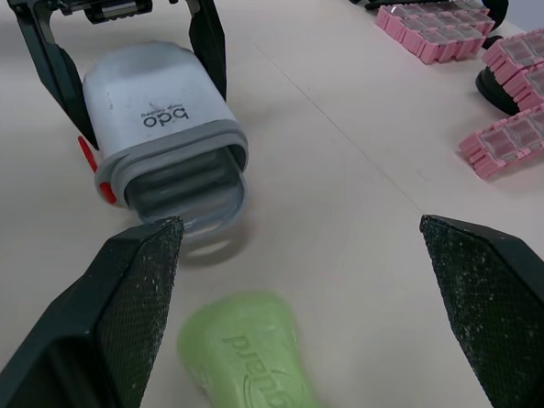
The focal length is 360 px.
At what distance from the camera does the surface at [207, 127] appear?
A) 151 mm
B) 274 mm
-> A
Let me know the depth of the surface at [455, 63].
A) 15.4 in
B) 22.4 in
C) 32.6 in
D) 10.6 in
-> A
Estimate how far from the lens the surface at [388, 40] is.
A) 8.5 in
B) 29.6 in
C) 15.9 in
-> C
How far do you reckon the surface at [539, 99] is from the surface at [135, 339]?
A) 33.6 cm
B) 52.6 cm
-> A
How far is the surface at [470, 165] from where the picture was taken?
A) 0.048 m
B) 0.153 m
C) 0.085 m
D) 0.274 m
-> D
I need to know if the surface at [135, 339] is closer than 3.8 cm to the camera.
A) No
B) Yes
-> A
